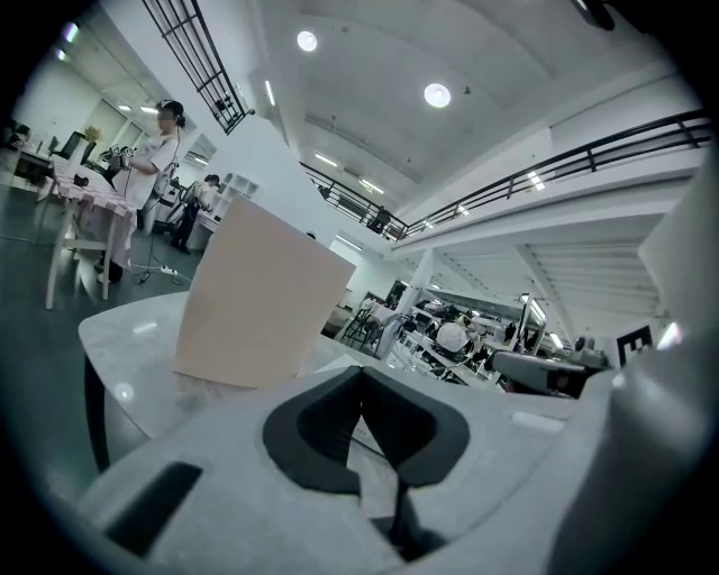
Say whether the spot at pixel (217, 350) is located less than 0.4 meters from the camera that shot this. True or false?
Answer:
true
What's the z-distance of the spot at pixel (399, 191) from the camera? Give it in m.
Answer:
approx. 7.210 meters
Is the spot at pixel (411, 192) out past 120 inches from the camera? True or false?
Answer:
true
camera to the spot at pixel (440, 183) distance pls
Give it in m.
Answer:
approx. 4.409 meters
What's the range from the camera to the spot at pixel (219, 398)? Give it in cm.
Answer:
approx. 20.7 centimeters
